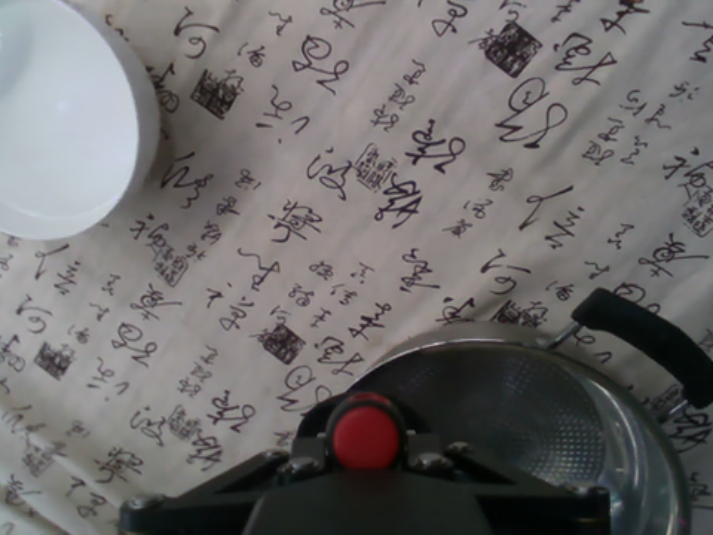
1. Which is the far one, the surface at (x=329, y=205) or the surface at (x=550, y=338)?
The surface at (x=329, y=205) is further.
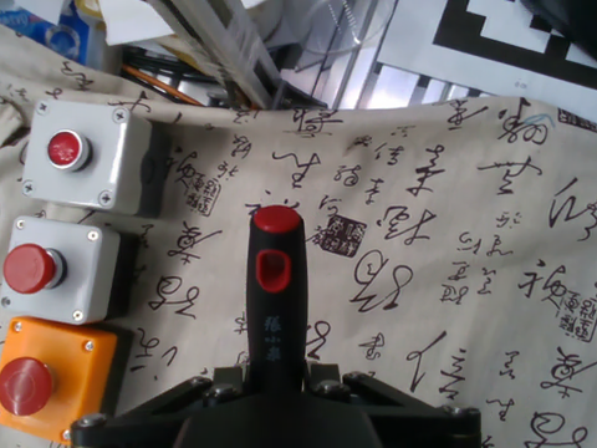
2. Which is the far one, the surface at (x=44, y=391) or the surface at (x=392, y=85)?
The surface at (x=392, y=85) is further.
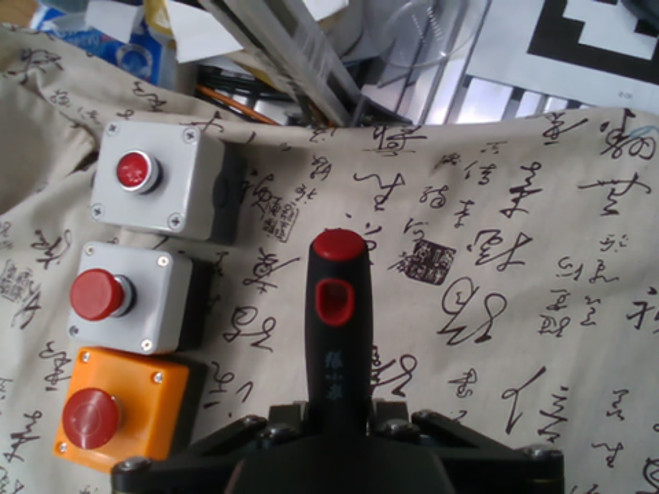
3. Which is the far one, the surface at (x=608, y=231) or the surface at (x=225, y=88)?
The surface at (x=225, y=88) is further.
